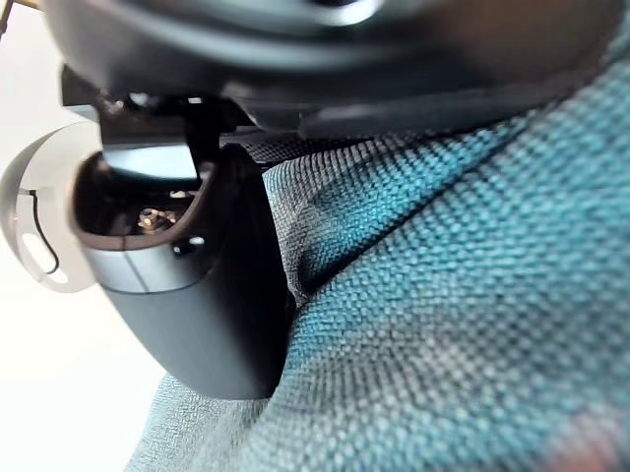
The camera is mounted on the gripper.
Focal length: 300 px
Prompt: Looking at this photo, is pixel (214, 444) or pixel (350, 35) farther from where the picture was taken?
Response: Pixel (214, 444).

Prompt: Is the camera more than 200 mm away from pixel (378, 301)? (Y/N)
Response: N.

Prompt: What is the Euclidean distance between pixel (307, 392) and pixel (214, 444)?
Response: 41 mm.

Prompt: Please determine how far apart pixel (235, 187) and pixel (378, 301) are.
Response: 42 mm.

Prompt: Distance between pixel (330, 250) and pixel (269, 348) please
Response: 31 mm.

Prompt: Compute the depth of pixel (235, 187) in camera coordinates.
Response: 67 mm.

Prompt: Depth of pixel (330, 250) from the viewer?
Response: 77 mm.

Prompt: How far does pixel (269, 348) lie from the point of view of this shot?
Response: 79 mm.

